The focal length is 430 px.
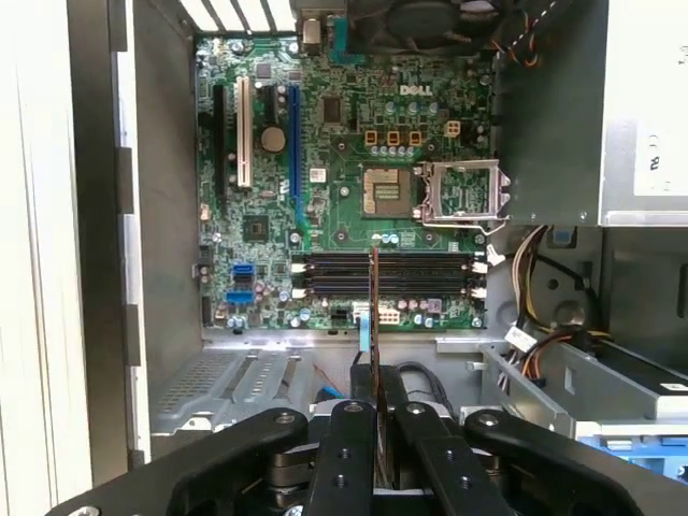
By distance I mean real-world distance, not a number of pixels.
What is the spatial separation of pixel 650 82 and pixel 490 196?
136 mm

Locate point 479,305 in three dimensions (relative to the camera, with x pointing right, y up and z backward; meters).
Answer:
(0.117, -0.037, -0.368)

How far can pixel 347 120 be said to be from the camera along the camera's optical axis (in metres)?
0.353

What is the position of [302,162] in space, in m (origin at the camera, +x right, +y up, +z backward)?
(-0.035, 0.084, -0.356)

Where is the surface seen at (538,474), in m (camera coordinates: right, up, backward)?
(0.043, -0.048, -0.095)

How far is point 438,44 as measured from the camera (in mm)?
285

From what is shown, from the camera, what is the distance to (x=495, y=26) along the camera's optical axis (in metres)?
0.258

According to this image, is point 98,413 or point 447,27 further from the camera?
point 447,27

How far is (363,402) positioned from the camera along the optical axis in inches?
5.01

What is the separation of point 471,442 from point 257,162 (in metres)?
0.301

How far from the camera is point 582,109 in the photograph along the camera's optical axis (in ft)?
0.769

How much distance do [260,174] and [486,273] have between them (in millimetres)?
214

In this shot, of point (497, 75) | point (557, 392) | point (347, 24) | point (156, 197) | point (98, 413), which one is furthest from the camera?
point (497, 75)

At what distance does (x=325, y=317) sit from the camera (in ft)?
1.212

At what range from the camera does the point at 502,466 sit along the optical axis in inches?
4.02

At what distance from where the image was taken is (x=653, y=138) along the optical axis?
21.6cm

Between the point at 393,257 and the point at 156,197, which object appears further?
the point at 393,257

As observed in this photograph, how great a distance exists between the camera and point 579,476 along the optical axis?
86 mm

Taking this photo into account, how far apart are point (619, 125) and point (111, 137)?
25.3 cm

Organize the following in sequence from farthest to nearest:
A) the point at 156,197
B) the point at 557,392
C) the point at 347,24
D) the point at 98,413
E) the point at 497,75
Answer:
the point at 497,75 → the point at 557,392 → the point at 156,197 → the point at 347,24 → the point at 98,413

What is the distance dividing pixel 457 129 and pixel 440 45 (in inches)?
2.95

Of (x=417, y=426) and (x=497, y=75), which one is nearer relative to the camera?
(x=417, y=426)
